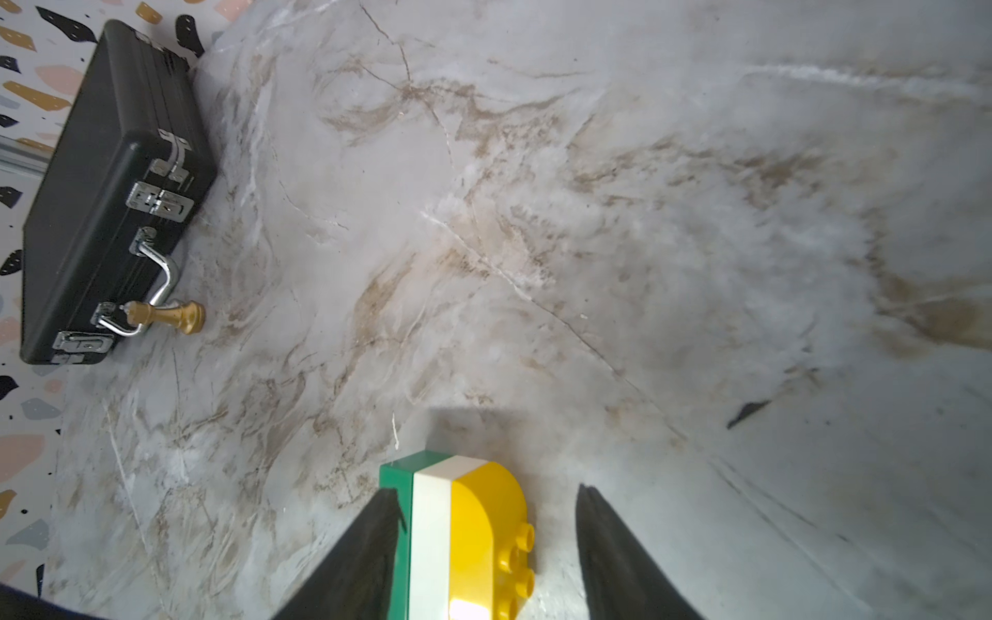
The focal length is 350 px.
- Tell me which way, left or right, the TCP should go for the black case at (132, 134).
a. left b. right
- a
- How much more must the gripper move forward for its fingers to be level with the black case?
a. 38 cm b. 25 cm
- b
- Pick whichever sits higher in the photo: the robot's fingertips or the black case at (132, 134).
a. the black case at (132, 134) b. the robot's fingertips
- a
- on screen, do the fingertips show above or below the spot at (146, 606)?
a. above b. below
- a
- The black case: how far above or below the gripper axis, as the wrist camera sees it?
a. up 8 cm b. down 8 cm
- a
